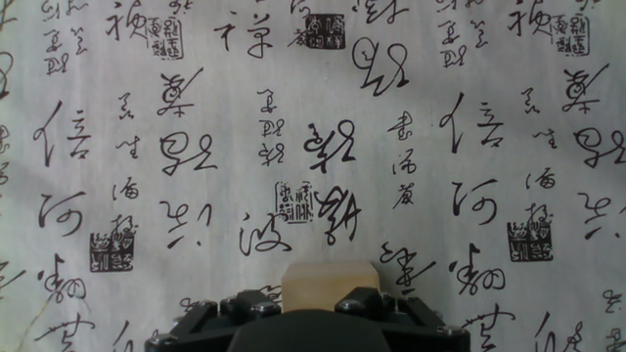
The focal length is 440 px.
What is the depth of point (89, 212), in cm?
33.4
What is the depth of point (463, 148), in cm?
33.0
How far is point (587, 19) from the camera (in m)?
0.335
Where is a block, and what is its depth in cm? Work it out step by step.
Position in the image: (316, 283)
Edges: (281, 288), (378, 284)
Span in pixels = sqrt((378 - 281)**2 + (288 - 284)**2) = 97 px
Physical span ~ 5.9 cm
Depth = focal length * physical span / span in pixels = 440 * 5.9 / 97 = 26.8 cm
